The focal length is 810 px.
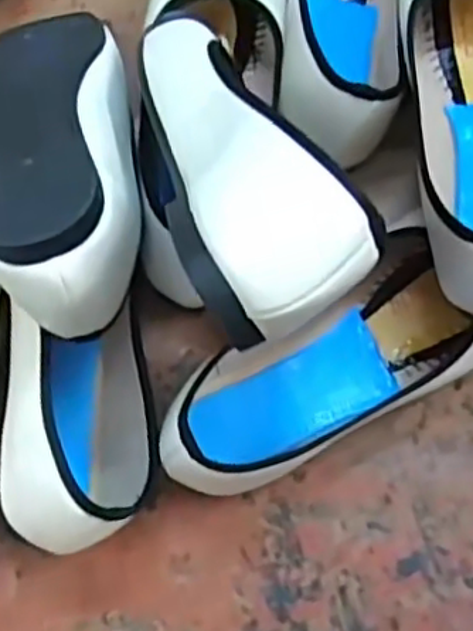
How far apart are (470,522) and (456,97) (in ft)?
0.744

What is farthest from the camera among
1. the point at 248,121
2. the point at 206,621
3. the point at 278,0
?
the point at 278,0

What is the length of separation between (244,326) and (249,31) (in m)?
0.275

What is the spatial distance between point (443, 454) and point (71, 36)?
11.97 inches

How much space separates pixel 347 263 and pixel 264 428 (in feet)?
0.515

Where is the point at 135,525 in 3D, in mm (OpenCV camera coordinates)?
(-54, 111, 425)

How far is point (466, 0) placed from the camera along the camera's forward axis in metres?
0.460

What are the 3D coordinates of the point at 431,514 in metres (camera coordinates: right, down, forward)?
(0.102, 0.104, 0.425)

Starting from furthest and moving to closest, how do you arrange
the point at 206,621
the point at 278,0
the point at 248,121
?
the point at 278,0 → the point at 206,621 → the point at 248,121

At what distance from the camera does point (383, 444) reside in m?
0.436

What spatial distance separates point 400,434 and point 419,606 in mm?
88

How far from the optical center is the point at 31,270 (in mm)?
328

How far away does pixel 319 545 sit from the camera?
1.380 ft

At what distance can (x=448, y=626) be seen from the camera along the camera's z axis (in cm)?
40.8

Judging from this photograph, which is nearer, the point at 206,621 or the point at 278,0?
the point at 206,621

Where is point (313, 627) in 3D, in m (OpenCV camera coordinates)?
(0.039, 0.159, 0.409)

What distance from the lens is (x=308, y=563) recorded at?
0.418 m

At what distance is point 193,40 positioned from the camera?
39.9cm

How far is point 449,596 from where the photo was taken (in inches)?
16.25

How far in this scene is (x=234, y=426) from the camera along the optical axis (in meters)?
0.430

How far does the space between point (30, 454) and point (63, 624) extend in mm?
98

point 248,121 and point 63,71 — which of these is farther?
point 63,71
